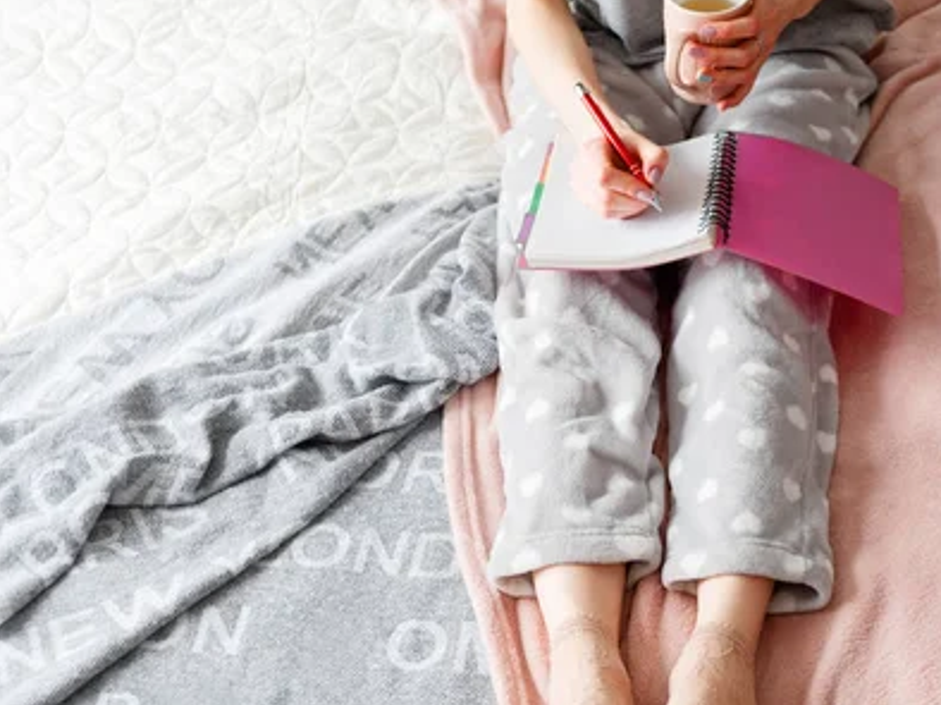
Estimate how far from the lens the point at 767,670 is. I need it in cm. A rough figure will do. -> 186 cm
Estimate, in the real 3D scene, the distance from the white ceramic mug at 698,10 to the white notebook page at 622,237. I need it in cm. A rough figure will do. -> 21 cm
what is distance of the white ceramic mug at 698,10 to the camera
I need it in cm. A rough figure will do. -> 200 cm
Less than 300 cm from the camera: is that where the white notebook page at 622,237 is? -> yes
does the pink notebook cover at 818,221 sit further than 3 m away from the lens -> no
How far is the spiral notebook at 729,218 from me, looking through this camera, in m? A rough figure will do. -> 2.04 m
